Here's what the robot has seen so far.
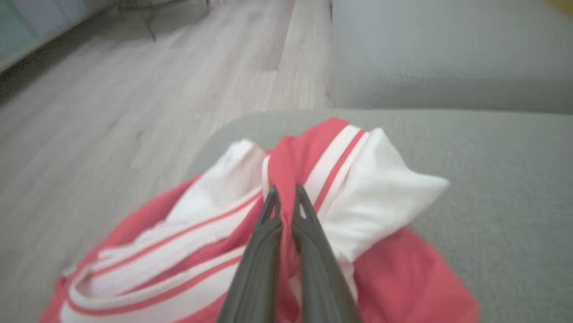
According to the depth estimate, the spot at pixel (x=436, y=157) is 8 inches from the camera.
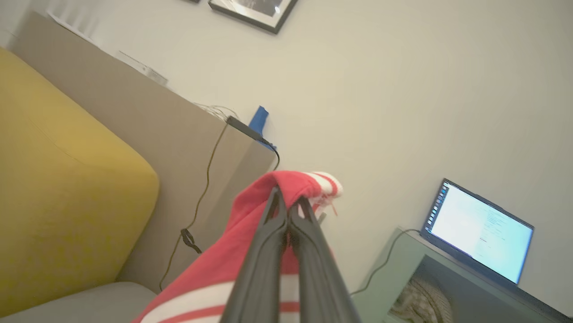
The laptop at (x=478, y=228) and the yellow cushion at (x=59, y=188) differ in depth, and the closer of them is the yellow cushion.
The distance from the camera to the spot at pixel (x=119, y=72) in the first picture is 47 inches.
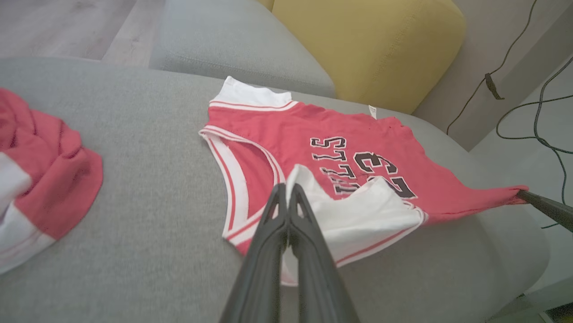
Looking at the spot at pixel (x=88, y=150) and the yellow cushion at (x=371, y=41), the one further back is the yellow cushion at (x=371, y=41).
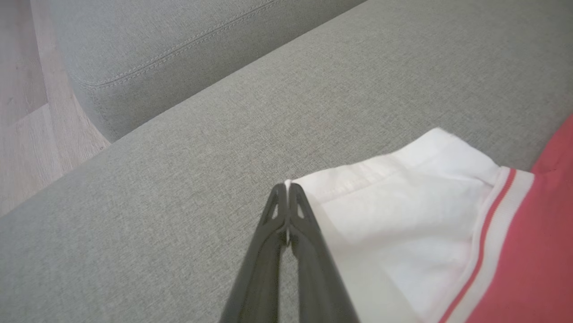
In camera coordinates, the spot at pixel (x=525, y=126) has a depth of 6 inches.
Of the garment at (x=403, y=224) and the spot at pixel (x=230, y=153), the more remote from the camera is the spot at pixel (x=230, y=153).
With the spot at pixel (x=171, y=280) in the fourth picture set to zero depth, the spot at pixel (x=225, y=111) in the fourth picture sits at 2 inches.
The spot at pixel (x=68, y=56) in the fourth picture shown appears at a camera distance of 12 inches.
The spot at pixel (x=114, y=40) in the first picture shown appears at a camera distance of 58 inches.
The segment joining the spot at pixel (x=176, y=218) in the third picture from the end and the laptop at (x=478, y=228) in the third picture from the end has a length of 39 inches.
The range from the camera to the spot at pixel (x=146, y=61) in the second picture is 45 inches.
